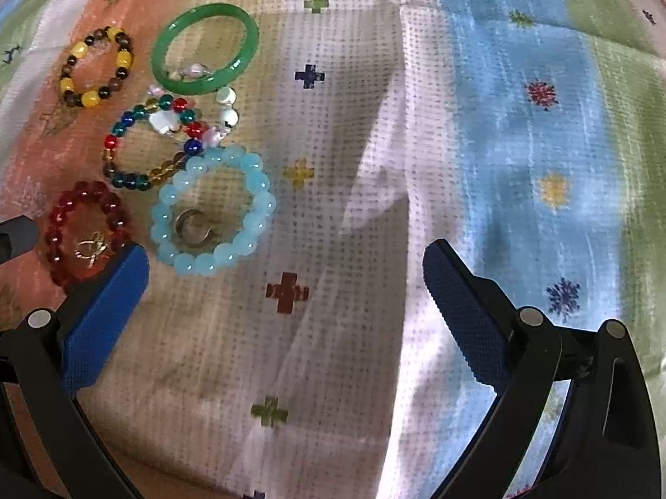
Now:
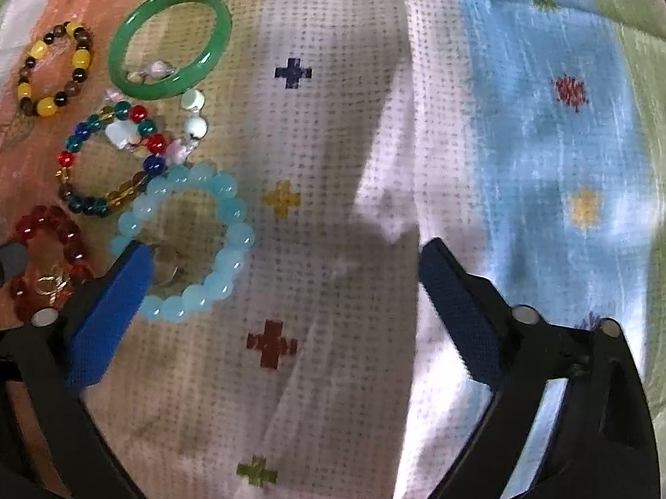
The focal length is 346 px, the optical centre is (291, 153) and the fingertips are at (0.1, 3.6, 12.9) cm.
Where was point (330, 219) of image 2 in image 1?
[337, 189]
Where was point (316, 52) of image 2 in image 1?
[328, 60]
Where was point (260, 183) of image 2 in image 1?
[282, 161]
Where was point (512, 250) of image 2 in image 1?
[488, 221]
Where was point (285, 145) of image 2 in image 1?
[302, 132]
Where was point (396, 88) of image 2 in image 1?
[391, 89]
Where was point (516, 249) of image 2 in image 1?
[491, 220]
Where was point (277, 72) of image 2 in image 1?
[296, 75]
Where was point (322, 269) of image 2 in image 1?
[330, 229]
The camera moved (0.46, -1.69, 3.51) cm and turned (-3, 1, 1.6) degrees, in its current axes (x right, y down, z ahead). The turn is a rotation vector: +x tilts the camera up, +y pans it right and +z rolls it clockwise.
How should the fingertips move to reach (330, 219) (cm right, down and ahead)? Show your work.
In image 1: (337, 189)
Lens distortion: small
Without the rotation = (337, 189) rotated by (3, -1, -1.6) degrees = (331, 170)
Disparity in y = 170 − 219 = -49 px
Pixels from centre = 170 − 153 = 17 px
Depth = (focal length × move down − pixels from centre × move ahead) / disparity = (346 × (-1.69) − 17 × 3.51) / (-49) = (-584.74 − 59.67) / (-49) = -644.41 / (-49) = 13.2 cm
Right of the camera = (x − centre x) × depth / focal length = (330 − 291) × 13.2 / 346 = 1.5 cm
Down from the camera = (y − centre y) × depth / focal length = (219 − 153) × 13.2 / 346 = 2.5 cm
Offset = (right, down, depth) − fingertips = (1.5, 2.5, 13.2) − (0.1, 3.6, 12.9) = (1.4, -1.1, 0.3) cm
If I closed now, would that point be between the fingertips? maybe
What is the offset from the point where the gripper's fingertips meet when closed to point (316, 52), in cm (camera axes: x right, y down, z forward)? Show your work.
In image 1: (328, 60)
Lens distortion: small
Without the rotation = (328, 60) rotated by (3, -1, -1.6) degrees = (320, 40)
Disparity in y = 40 − 52 = -12 px
Pixels from centre = 40 − 153 = -113 px
Depth = (focal length × move down − pixels from centre × move ahead) / disparity = (346 × (-1.69) − (-113) × 3.51) / (-12) = (-584.74 − (-396.63)) / (-12) = -188.11 / (-12) = 15.7 cm
Right of the camera ≈ 1.2 cm
Down from the camera ≈ -4.8 cm
Offset = (right, down, depth) − fingertips = (1.2, -4.8, 15.7) − (0.1, 3.6, 12.9) = (1.1, -8.4, 2.8) cm
If I closed now, would that point be between the fingertips? no
